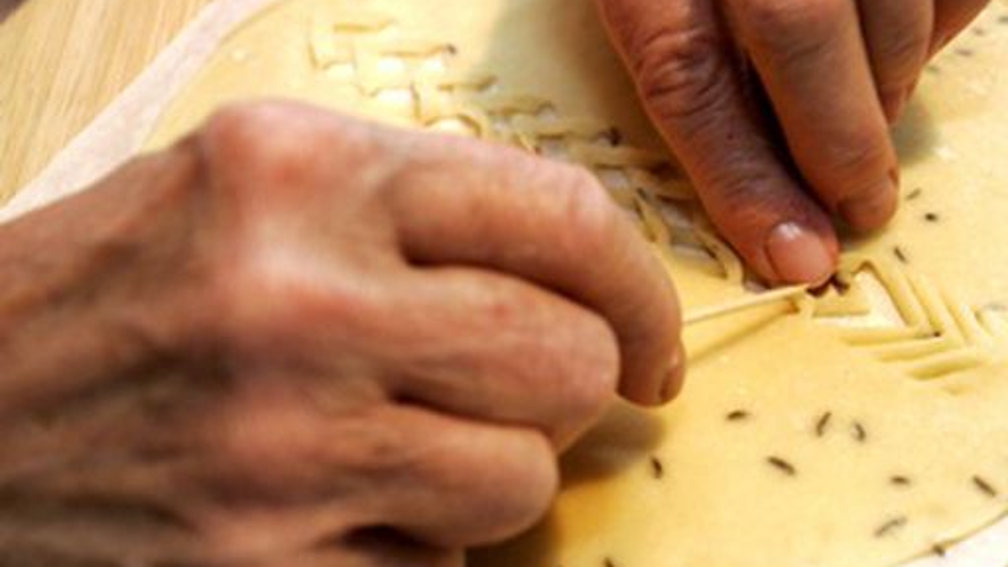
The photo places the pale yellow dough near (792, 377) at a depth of 468 millimetres.
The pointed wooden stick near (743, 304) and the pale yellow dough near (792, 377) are 18 millimetres apart.
